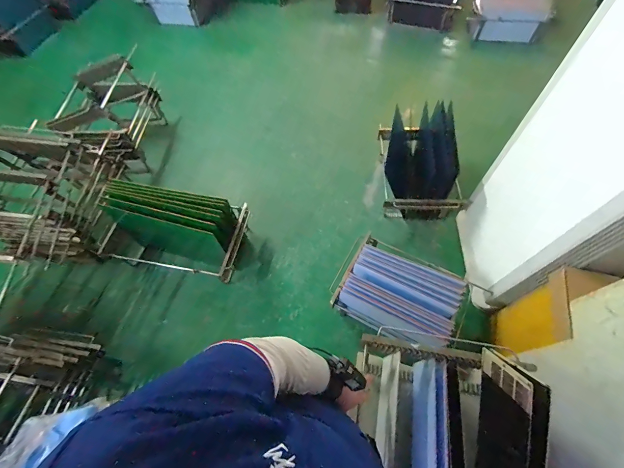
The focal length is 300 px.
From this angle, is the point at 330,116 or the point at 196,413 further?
the point at 330,116

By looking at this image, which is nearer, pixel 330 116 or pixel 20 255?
pixel 20 255

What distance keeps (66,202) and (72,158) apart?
229 millimetres

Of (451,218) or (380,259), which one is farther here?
(451,218)

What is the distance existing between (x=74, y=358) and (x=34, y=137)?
1135 mm

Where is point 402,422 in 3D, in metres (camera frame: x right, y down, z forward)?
(0.263, 0.544, 0.871)

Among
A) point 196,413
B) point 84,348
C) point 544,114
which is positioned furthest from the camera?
point 84,348

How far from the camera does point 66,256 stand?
1.574 metres

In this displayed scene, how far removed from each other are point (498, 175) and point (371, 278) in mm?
734

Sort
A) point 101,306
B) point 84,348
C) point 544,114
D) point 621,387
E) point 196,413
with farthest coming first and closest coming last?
1. point 101,306
2. point 84,348
3. point 544,114
4. point 621,387
5. point 196,413

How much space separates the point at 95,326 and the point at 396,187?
5.744 ft

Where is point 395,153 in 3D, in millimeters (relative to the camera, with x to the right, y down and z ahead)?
(458, -442, 1659)

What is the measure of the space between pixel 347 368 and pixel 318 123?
194.9 cm

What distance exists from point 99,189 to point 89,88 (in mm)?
644

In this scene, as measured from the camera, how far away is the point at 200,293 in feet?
5.347

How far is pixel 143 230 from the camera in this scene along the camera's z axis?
1.674m

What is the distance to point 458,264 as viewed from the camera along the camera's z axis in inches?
60.82

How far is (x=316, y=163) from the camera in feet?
7.080

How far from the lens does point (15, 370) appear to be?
3.371ft

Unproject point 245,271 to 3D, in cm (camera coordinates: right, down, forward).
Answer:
(-36.1, 20.5, 165.1)

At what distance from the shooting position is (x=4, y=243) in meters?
1.605

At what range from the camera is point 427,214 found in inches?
67.23

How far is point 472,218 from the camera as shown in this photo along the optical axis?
1.588 metres
